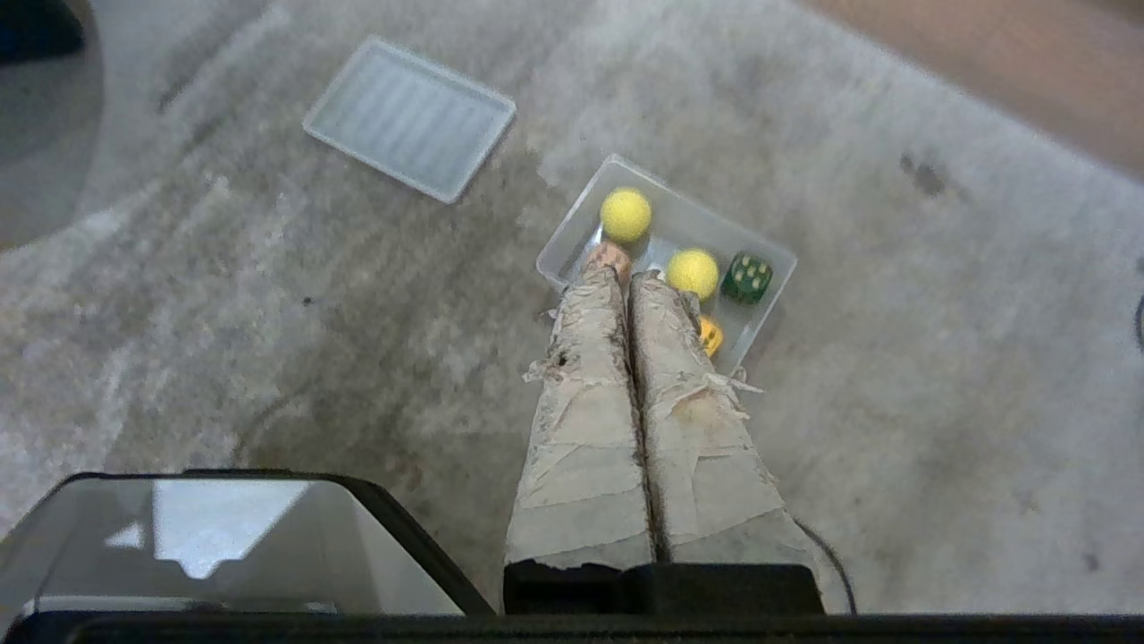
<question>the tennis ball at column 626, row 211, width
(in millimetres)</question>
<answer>62 millimetres</answer>
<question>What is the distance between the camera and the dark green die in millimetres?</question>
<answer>683 millimetres</answer>
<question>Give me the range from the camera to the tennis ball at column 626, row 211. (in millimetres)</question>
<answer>703 millimetres</answer>
